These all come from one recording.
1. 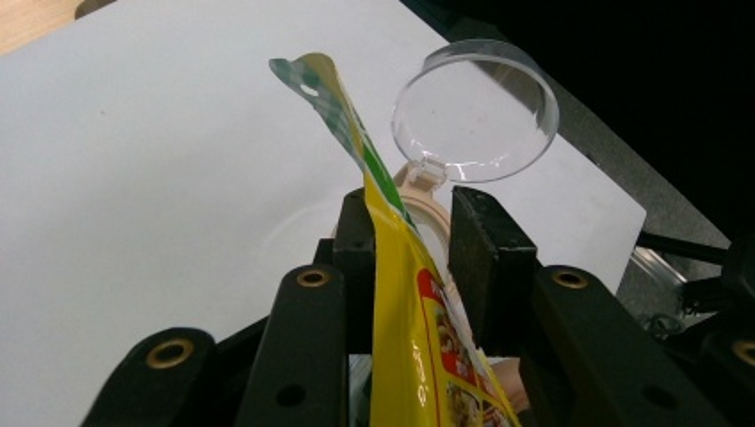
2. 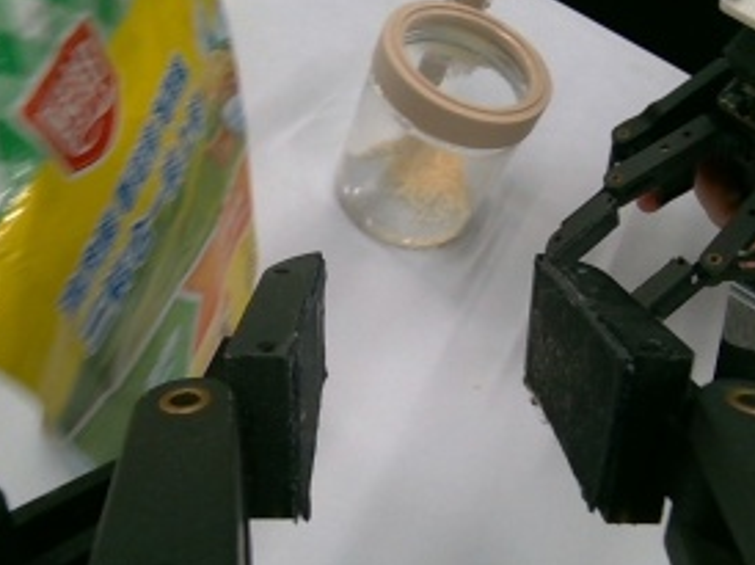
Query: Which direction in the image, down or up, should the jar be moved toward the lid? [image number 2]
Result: up
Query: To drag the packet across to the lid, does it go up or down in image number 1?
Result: up
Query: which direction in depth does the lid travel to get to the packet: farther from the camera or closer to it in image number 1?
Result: closer
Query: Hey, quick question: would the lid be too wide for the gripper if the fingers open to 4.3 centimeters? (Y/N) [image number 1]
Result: Y
